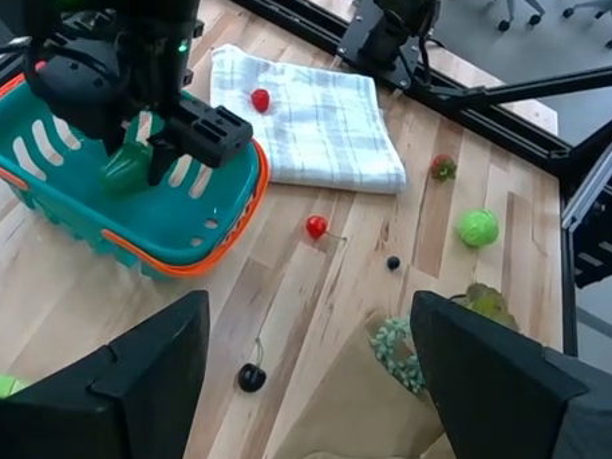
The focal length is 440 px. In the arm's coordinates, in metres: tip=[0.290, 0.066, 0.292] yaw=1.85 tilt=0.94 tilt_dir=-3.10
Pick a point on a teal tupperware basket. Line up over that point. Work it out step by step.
Teal tupperware basket: pixel (172, 226)
Spot straight below the gripper: (184, 446)
Gap right in the picture ≈ -0.035 m
Gap up in the picture ≈ 0.207 m
Picture right, in the arm's axes = (cos(yaw), sin(yaw)) = (cos(1.85), sin(1.85)) = (-0.276, 0.961)
Picture up, in the arm's axes = (-sin(yaw), cos(yaw)) = (-0.961, -0.276)
Move = gap right * picture right + gap up * picture up = -0.035 * (-0.276, 0.961) + 0.207 * (-0.961, -0.276) = (-0.189, -0.091) m
Target = tip + move = (0.290, 0.066) + (-0.189, -0.091) = (0.101, -0.025) m
Distance to move = sqrt((-0.189)^2 + (-0.091)^2) = 0.210 m
Lined up before moving (within 0.02 m)? 0.210 >= 0.02, so no
